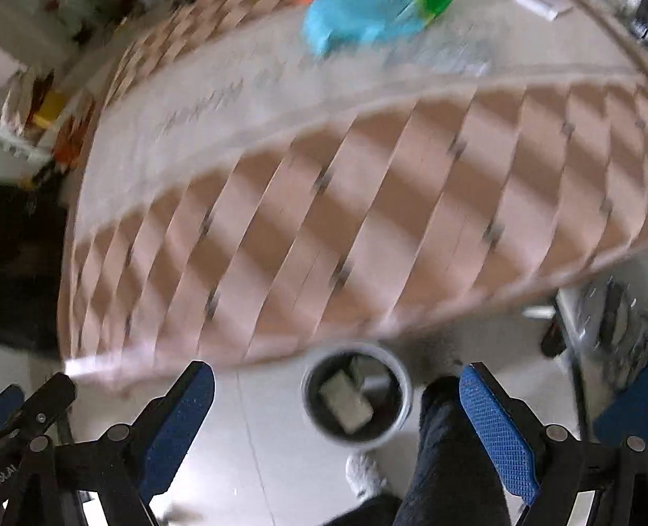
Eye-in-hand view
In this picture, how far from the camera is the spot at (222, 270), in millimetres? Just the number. 280
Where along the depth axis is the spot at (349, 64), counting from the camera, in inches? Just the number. 11.8
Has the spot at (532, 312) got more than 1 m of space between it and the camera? No.
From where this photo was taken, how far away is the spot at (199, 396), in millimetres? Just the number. 99
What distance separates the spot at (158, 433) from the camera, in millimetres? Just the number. 69
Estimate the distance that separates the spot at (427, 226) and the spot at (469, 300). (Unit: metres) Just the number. 0.066
